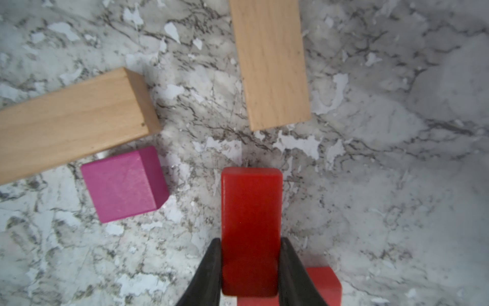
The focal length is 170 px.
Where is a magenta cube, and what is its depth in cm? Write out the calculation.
Position in the image: (124, 179)
Opposite edges: (117, 155), (134, 215)
Size in pixels = √((134 - 117)² + (215 - 155)²) = 62 px
Physical size ≈ 2.9 cm
Distance = focal length · physical size / size in pixels = 170 · 2.9 / 62 = 8.0 cm
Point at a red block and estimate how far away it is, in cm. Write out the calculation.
Position in the image: (252, 186)
Opposite edges: (222, 231), (280, 232)
Size in pixels = √((280 - 222)² + (232 - 231)²) = 58 px
Physical size ≈ 2.7 cm
Distance = focal length · physical size / size in pixels = 170 · 2.7 / 58 = 7.9 cm
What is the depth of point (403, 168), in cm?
10.2
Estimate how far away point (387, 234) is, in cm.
10.9
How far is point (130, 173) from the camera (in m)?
0.08
